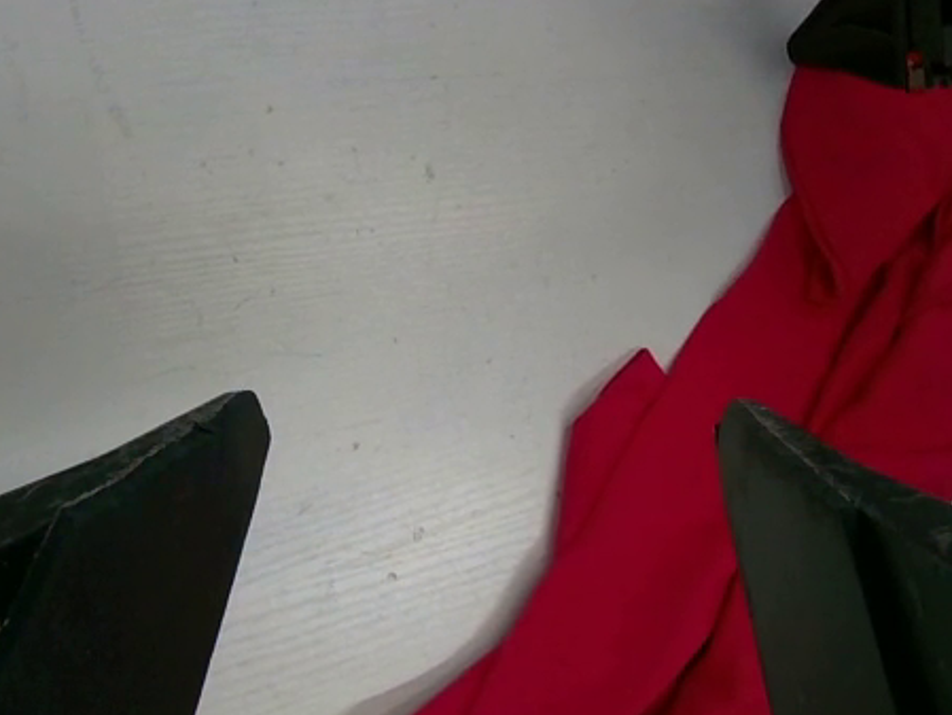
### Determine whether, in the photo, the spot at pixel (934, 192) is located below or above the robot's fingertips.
above

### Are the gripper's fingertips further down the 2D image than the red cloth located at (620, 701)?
no

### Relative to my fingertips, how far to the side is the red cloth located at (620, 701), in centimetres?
4.9 cm right

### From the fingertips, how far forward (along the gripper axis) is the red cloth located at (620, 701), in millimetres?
15 mm

